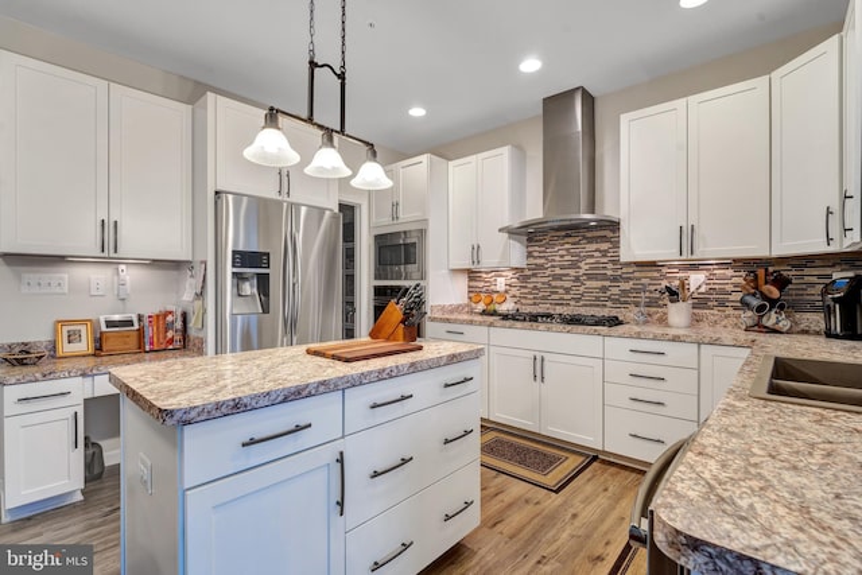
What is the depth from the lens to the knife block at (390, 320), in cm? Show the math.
Edge pixels: (368, 333), (417, 333)
Physical size parallel to the image plane ≈ 23.2 cm
Size in the image = 417 - 368 = 49 px
Focal length ≈ 410 px
Distance from the camera = focal length · physical size / size in the image = 410 · 23.2 / 49 = 194.1 cm
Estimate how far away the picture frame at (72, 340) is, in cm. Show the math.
Edge pixels: (54, 339), (94, 339)
Physical size parallel to the image plane ≈ 25.2 cm
Size in the image = 94 - 54 = 40 px
Distance from the camera = focal length · physical size / size in the image = 410 · 25.2 / 40 = 258.3 cm
